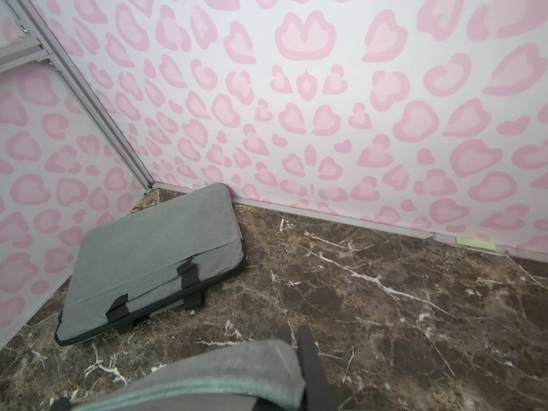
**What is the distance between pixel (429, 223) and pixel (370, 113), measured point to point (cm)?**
29.4

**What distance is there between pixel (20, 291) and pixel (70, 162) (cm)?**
31.6

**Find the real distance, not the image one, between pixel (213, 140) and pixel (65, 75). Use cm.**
37.3

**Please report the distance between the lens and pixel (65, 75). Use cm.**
59.7

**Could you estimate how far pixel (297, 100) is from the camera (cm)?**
44.5

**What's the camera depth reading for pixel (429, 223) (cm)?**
51.4

